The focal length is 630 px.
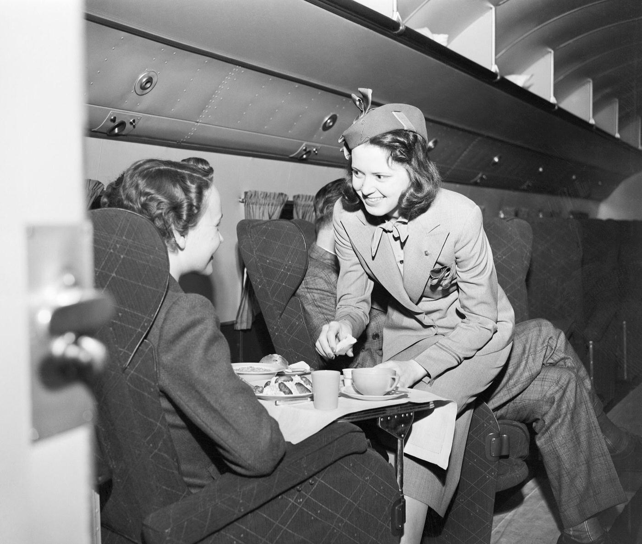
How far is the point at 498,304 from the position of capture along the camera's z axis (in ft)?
7.13

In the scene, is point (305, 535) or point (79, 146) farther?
point (305, 535)

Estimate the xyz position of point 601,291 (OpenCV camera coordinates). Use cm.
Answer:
(176, 12, 396)

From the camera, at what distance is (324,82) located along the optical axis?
11.4 feet

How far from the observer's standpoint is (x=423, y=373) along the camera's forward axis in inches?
77.2

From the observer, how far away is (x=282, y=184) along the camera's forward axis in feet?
14.0

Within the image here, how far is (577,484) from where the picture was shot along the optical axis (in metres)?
2.30

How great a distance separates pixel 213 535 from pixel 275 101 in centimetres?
265

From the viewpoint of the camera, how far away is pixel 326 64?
3252 mm

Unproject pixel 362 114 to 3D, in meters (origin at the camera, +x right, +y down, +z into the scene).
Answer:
(0.13, -0.50, 2.00)

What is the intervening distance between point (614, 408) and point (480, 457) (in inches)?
40.7

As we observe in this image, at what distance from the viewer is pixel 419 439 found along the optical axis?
1.82 meters

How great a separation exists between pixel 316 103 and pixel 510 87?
1.38 meters

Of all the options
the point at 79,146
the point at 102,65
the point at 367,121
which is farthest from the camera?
the point at 102,65

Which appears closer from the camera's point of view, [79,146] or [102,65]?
[79,146]

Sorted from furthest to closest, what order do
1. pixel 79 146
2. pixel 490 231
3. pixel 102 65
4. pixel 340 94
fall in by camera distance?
1. pixel 340 94
2. pixel 490 231
3. pixel 102 65
4. pixel 79 146

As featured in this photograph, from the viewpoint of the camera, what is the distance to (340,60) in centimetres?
324

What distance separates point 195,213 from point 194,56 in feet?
4.80

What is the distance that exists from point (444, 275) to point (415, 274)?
0.10m

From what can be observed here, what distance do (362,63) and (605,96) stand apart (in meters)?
1.56

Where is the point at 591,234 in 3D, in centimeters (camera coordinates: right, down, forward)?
(155, -22, 362)

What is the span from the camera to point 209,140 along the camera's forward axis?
3545 mm

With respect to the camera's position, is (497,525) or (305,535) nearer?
(305,535)
